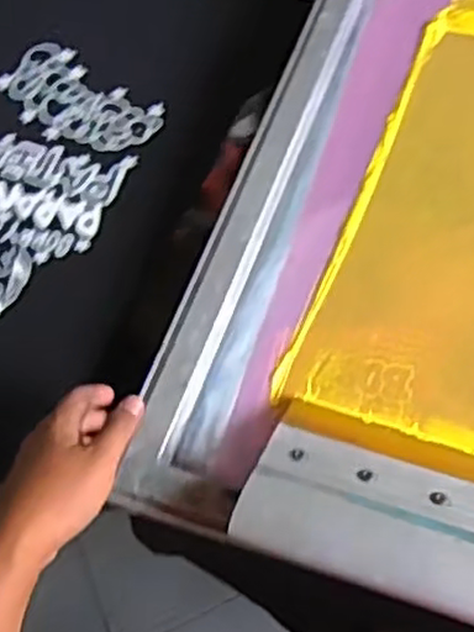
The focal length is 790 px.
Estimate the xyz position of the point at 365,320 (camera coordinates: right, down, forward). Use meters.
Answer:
(0.105, 0.003, 0.632)

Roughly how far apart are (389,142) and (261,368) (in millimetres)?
243

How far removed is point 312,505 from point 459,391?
0.15m

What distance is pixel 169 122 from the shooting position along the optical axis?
0.79 meters

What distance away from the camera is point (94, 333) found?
695mm

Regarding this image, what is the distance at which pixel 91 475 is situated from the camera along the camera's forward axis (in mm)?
502

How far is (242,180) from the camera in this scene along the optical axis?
0.68 meters

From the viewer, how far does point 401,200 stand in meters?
0.67

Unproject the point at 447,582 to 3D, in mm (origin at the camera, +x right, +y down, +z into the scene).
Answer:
(129, 163, 478)

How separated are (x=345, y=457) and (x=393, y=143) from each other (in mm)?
301

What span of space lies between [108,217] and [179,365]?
0.20 metres

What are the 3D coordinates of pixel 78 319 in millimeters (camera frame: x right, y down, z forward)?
(-135, 2, 700)

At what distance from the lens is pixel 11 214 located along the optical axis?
0.76m

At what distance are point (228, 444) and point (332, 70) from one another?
0.36m

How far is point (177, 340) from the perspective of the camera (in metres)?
0.62

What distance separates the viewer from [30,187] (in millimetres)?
770

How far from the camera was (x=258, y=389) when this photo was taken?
61.6cm
